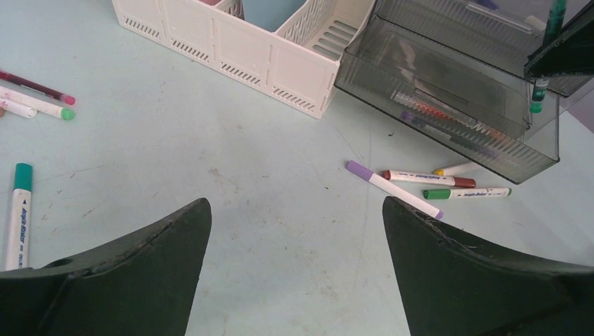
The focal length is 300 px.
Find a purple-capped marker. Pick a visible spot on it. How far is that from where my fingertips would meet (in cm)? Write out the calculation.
Where the fingertips would meet: pixel (295, 205), depth ≈ 14.9 cm
Purple-capped marker: pixel (392, 189), depth ≈ 35.2 cm
Ahead = object depth − fingertip depth = 35.2 − 14.9 = 20.3 cm
Right of the fingertips ≈ 11.2 cm
Down from the fingertips ≈ 0.6 cm
Distance = √(ahead² + right² + down²) = √(20.3² + 11.2² + 0.6²) = 23.2 cm
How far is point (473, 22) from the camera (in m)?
0.320
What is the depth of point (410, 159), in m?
0.394
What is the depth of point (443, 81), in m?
0.386
